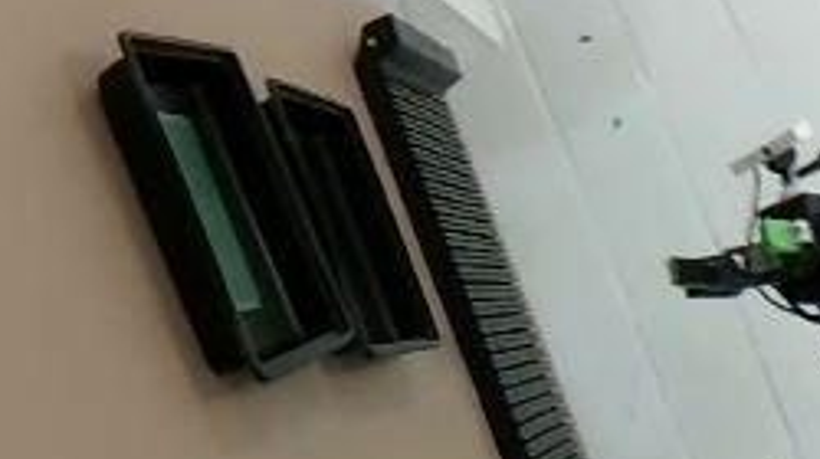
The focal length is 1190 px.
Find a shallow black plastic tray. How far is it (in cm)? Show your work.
Position in the image: (352, 201)
Edge pixels: (300, 89), (404, 351)
Span in the image = √((404 − 300)² + (351 − 89)²) = 282 px
Actual span ≈ 19.0 cm
Depth = focal length × actual span / span in the image = 1190 × 19.0 / 282 = 80.2 cm
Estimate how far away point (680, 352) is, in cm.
214.2
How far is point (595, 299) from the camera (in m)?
2.180
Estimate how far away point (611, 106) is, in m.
2.167
